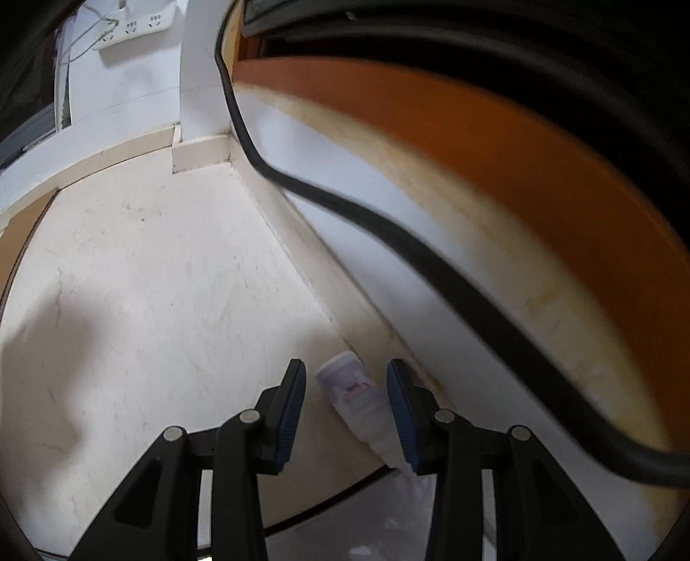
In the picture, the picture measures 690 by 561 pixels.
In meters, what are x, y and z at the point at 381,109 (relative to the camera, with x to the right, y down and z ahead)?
(0.016, -0.086, 0.100)

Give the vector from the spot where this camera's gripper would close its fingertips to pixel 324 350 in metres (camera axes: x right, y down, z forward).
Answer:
(-0.015, -0.002, 0.033)

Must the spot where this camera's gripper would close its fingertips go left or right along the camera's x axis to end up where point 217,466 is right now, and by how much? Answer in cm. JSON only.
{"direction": "left", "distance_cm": 3.6}

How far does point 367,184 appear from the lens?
4.93 inches

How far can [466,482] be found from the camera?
0.05m

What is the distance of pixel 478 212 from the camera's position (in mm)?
82

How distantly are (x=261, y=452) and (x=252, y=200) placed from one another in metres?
0.25

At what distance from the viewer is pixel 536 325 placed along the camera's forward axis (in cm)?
7.5

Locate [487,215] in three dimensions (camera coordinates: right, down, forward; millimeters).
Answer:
(49, -28, 80)

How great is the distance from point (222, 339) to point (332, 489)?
4.33 inches

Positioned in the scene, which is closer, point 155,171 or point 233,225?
point 233,225

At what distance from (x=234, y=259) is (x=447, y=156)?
0.570 feet

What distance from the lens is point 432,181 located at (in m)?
0.09

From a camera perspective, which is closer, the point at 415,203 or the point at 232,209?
the point at 415,203

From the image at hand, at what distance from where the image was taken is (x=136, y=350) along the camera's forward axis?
13.0 cm

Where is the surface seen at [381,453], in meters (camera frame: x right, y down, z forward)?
(0.019, 0.084, 0.122)

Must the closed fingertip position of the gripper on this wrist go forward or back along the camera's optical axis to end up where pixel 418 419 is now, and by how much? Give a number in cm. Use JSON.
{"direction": "back", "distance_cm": 4.9}

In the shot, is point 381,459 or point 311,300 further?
point 311,300

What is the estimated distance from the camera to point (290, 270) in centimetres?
20.1

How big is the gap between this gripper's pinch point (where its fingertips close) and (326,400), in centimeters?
2.9

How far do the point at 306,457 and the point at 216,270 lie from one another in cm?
14.9

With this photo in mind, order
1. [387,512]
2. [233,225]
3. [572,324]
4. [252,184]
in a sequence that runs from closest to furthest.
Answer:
[572,324]
[387,512]
[233,225]
[252,184]

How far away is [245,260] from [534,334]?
0.650 ft

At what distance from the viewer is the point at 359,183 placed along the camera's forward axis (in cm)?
12.9

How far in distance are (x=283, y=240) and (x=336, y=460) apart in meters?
0.17

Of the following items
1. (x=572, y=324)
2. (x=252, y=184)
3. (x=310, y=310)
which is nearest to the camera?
(x=572, y=324)

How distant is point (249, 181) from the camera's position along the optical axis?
264mm
